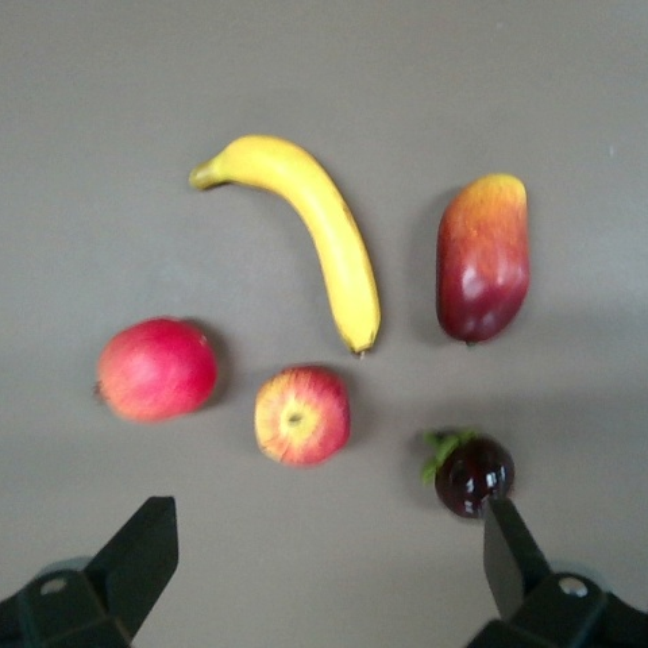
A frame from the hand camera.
Question: Which vertical way does the arm shift, in its camera's picture, to aim straight at the plain red fruit near x=157, y=369?
Answer: up

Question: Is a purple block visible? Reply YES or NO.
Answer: NO

Question: Determine the left-right offset of the dark purple fruit near x=474, y=473 from the fingertips. Use centimeters.
Answer: right: 8.7

Question: How far from the tips of my gripper is the apple near x=303, y=416 in centimeters?
Answer: 19.3

